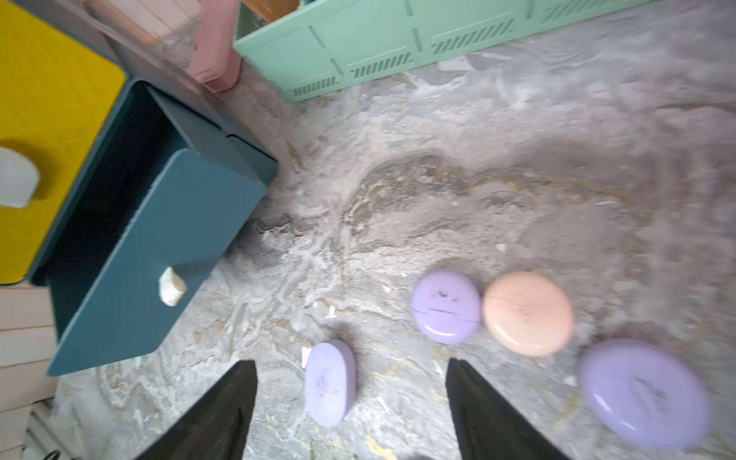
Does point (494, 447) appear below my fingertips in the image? yes
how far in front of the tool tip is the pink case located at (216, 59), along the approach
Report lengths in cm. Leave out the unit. 35.9
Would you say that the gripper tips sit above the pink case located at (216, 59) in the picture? no
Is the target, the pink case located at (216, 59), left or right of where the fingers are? left
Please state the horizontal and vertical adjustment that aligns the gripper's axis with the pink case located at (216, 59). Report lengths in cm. 19.8 to the left and 12.3 up
